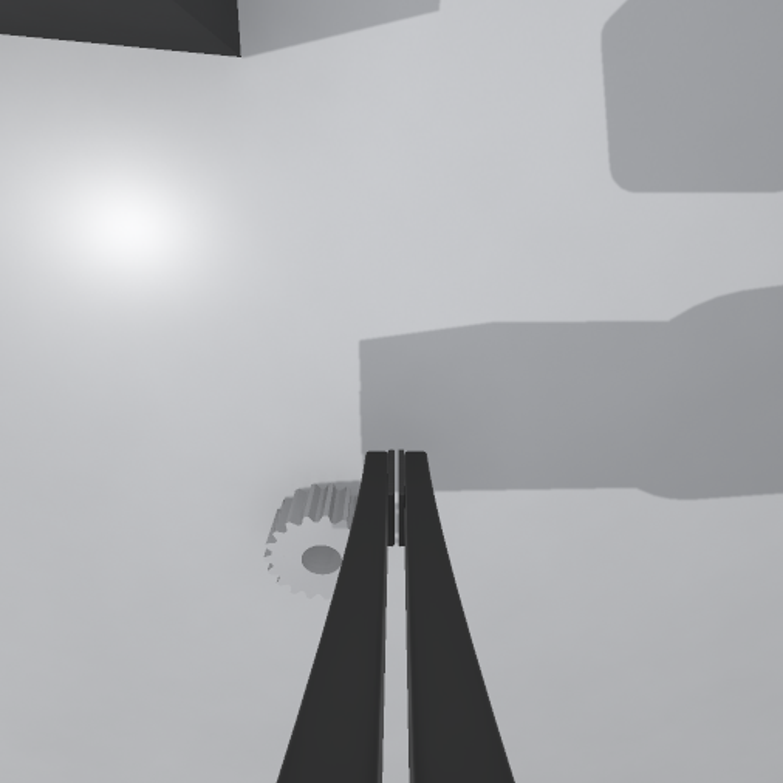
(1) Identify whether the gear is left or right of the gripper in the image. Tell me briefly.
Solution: Hmm, left.
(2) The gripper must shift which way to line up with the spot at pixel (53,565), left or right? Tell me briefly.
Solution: Left, I think.
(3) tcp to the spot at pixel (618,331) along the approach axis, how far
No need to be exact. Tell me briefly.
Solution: 2 centimeters forward.
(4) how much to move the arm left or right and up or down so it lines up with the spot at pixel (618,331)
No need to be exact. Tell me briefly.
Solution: 7 centimeters to the right and 4 centimeters up should do it.
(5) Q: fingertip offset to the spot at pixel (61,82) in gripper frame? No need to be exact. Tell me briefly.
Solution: The spot at pixel (61,82) is 8 centimeters to the left, 10 centimeters up and 2 centimeters forward.
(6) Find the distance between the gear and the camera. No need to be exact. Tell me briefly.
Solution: About 13 centimeters from the camera.
